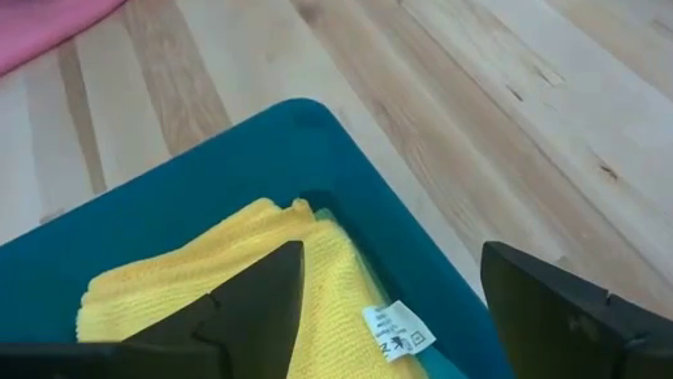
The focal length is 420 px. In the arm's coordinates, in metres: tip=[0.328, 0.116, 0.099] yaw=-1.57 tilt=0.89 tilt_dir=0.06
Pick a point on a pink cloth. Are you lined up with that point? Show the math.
Pink cloth: at (8, 26)
Where the gripper would land, going straight down: (391, 340)
Error right in the image ≈ -0.312 m
Error up in the image ≈ 0.251 m
Image right, in the arm's axes = (cos(yaw), sin(yaw)) = (cos(-1.57), sin(-1.57)) = (0.001, -1.000)
Image up, in the arm's axes = (-sin(yaw), cos(yaw)) = (1.000, 0.001)
Move = error right × image right + error up × image up = -0.312 × (0.001, -1.000) + 0.251 × (1.000, 0.001) = (0.251, 0.312) m
New position = tip + move = (0.328, 0.116) + (0.251, 0.312) = (0.579, 0.428) m
Distance to move = √(0.251² + 0.312²) = 0.400 m
Lined up (within 0.02 m)? 0.400 ≥ 0.02, so no
